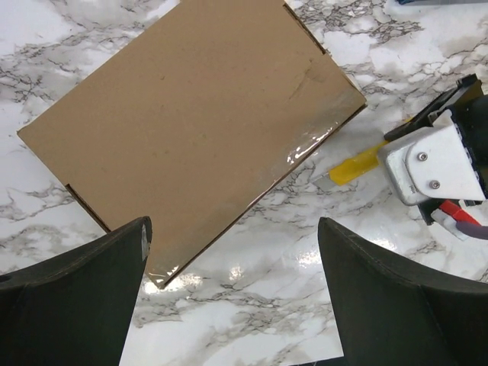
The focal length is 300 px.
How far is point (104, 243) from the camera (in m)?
0.106
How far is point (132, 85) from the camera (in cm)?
26.3
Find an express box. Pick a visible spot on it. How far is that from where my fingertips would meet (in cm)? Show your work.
Where the fingertips would meet: pixel (233, 224), depth ≈ 14.9 cm
Express box: pixel (191, 114), depth ≈ 26.8 cm
Forward = object depth − fingertip depth = 26.8 − 14.9 = 11.9 cm
Right of the fingertips ≈ -4.3 cm
Down from the fingertips ≈ -8.3 cm
Total distance = √(forward² + right² + down²) = √(11.9² + (-4.3)² + (-8.3)²) = 15.1 cm
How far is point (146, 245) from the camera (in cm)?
14.4
